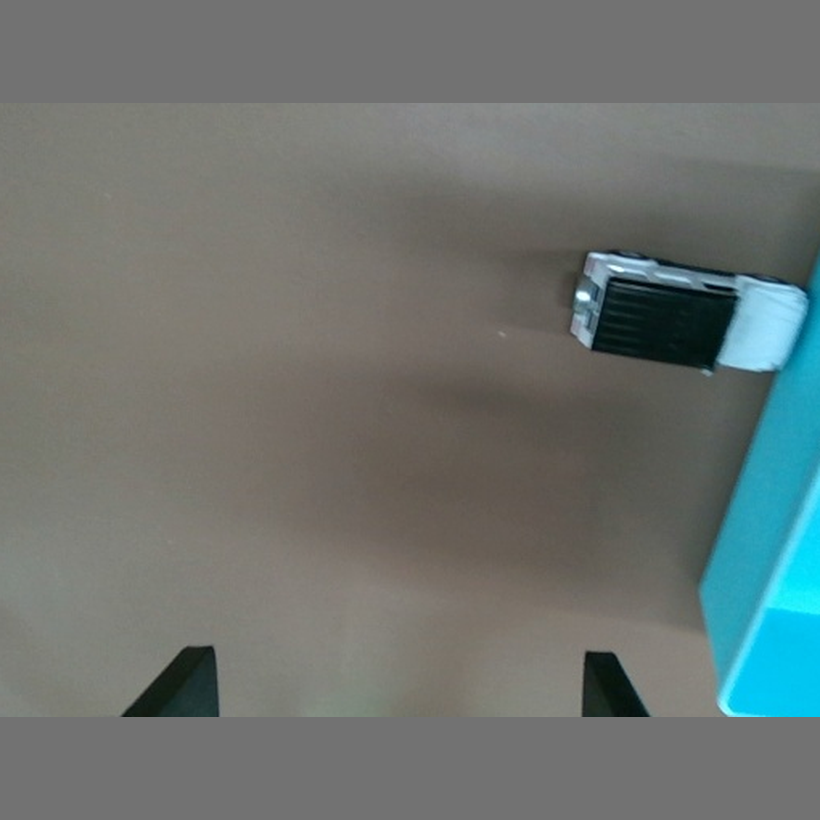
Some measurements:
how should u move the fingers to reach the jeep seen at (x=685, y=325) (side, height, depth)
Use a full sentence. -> The fingertips will meet the jeep seen at (x=685, y=325) after a gripper-frame move of 140 mm right, 101 mm up and 180 mm forward.
